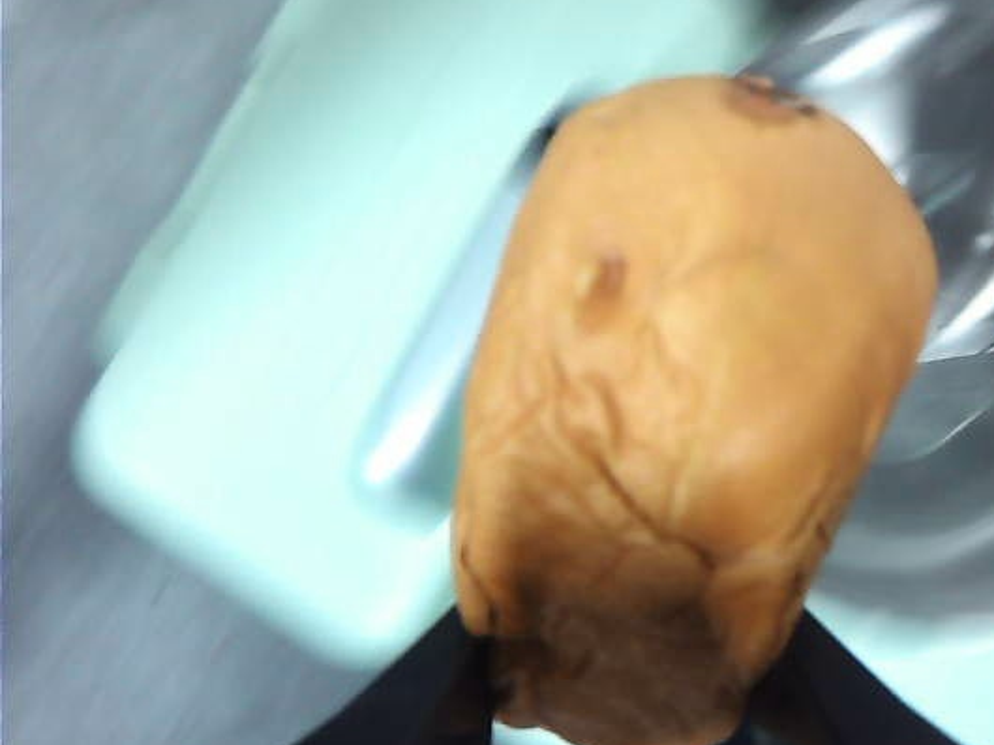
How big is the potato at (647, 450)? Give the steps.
True span: about 8.1 cm
Edge pixels: (529, 726), (798, 98)
Span in pixels = sqrt((798 - 529)^2 + (726 - 98)^2) = 683 px
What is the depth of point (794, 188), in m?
0.09
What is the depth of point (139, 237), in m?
0.43
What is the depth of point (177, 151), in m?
0.43
